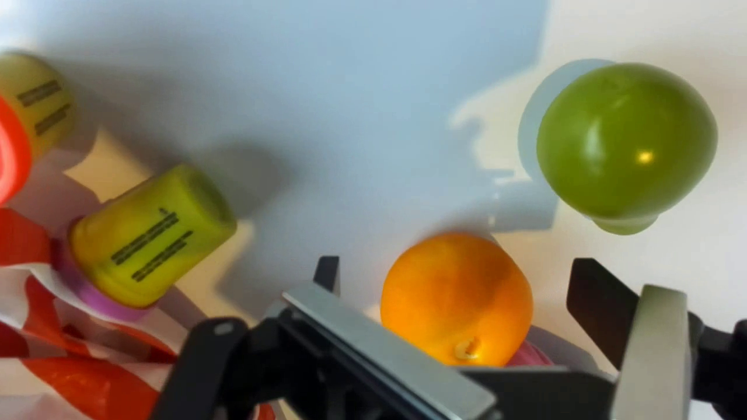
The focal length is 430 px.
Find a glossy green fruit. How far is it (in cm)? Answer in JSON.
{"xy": [627, 140], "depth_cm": 16.6}
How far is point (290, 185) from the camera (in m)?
0.211
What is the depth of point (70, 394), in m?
0.179
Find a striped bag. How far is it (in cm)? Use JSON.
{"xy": [88, 379], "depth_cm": 18.3}
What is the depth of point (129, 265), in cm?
16.9
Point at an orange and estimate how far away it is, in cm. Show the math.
Position in the image: (458, 297)
Edges: (398, 258), (525, 338)
Size in pixels = sqrt((525 - 398)^2 + (338 - 258)^2) = 150 px
Physical size: about 7.3 cm
Depth = focal length * physical size / size in pixels = 430 * 7.3 / 150 = 20.9 cm
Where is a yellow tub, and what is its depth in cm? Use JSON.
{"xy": [154, 239], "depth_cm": 17.0}
